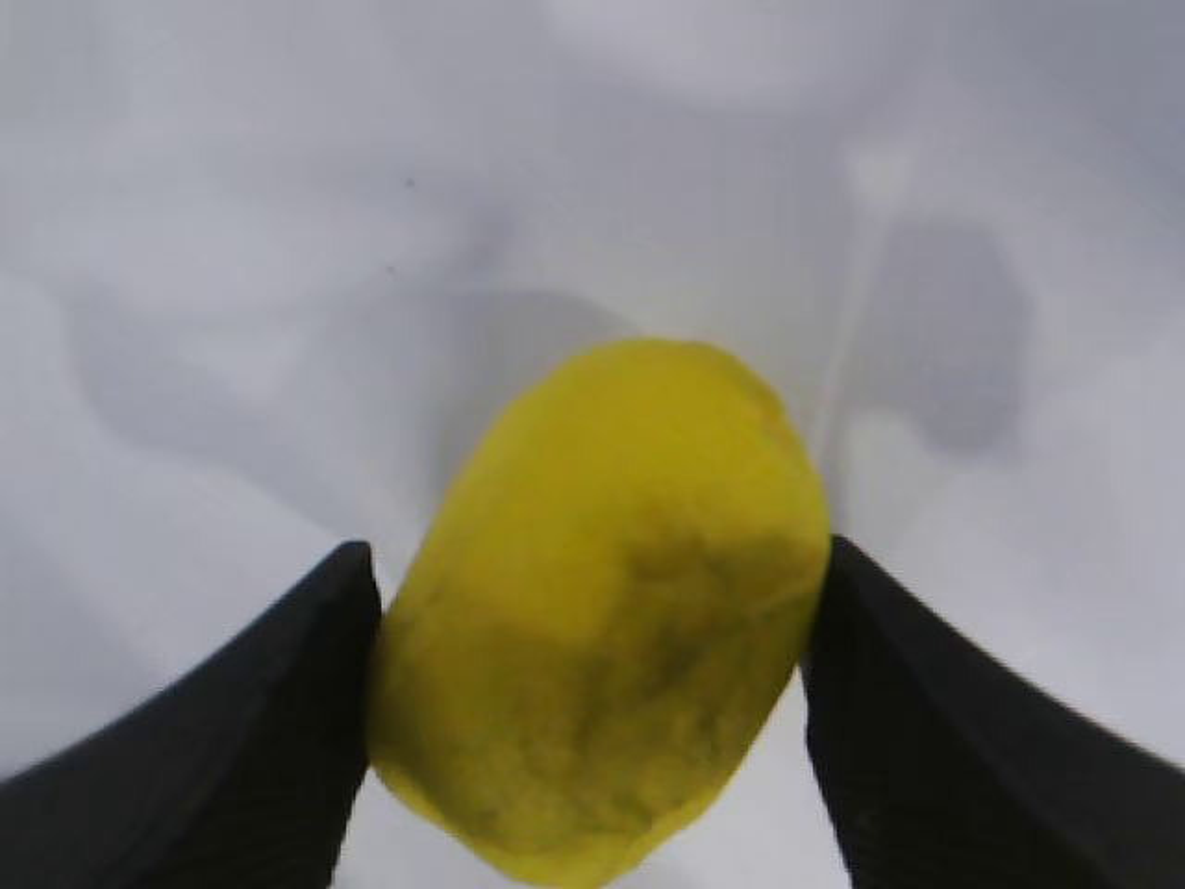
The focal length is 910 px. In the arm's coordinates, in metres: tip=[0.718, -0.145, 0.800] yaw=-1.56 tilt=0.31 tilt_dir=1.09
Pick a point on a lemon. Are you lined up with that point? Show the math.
Lemon: pixel (604, 602)
Where the gripper would land: (588, 601)
Error right in the picture: about 0.008 m
Error up in the picture: about 0.012 m
Picture right, in the arm's axes = (cos(yaw), sin(yaw)) = (cos(-1.56), sin(-1.56)) = (0.011, -1.000)
Picture up, in the arm's axes = (-sin(yaw), cos(yaw)) = (1.000, 0.011)
Move = error right * picture right + error up * picture up = 0.008 * (0.011, -1.000) + 0.012 * (1.000, 0.011) = (0.012, -0.008) m
Target = tip + move = (0.718, -0.145) + (0.012, -0.008) = (0.730, -0.153) m
Length of the move = sqrt(0.012^2 + (-0.008)^2) = 0.014 m
Lined up (within 0.02 m)? 0.014 < 0.02, so yes
